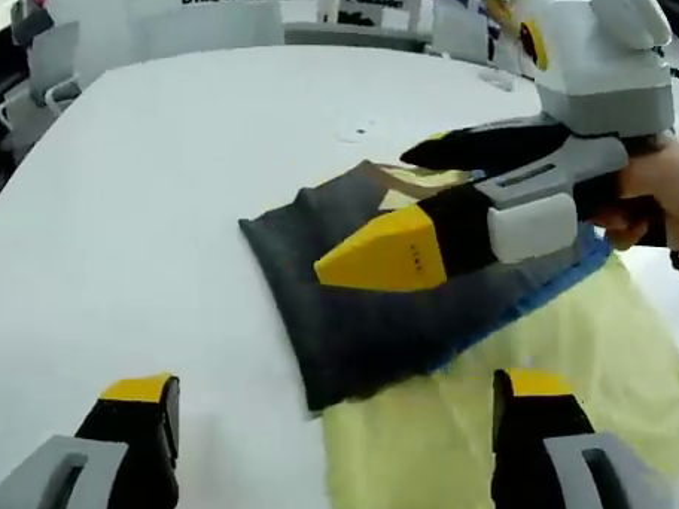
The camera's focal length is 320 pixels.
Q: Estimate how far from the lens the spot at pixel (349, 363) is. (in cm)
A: approx. 16 cm
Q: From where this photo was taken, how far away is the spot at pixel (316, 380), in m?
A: approx. 0.15 m
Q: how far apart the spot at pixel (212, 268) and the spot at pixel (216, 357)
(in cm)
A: approx. 7 cm
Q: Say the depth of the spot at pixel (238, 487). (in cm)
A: approx. 11 cm
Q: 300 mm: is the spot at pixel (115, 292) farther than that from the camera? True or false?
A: false
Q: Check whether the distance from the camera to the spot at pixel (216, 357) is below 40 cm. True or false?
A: true
